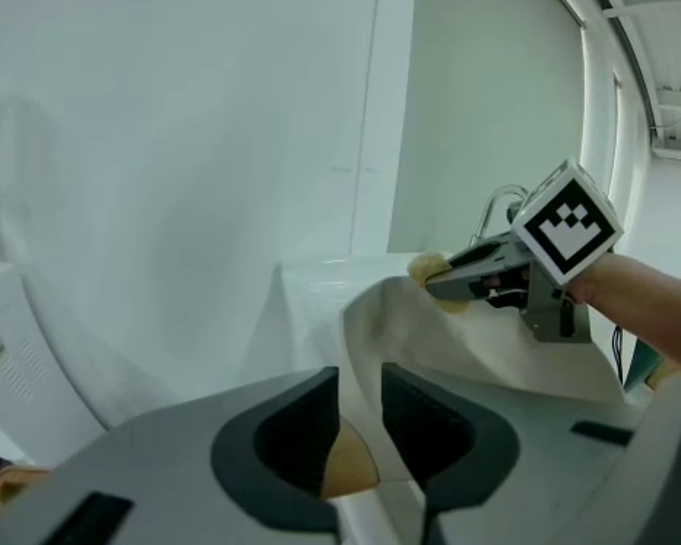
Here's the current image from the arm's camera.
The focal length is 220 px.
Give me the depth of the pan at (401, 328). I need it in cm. 31.3 cm
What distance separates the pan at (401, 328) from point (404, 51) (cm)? 57.5 cm
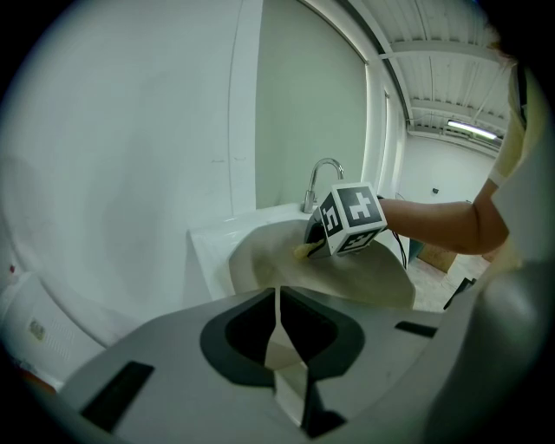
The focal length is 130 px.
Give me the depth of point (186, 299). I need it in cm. 43.6 cm
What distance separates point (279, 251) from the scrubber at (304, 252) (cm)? 6.3 cm
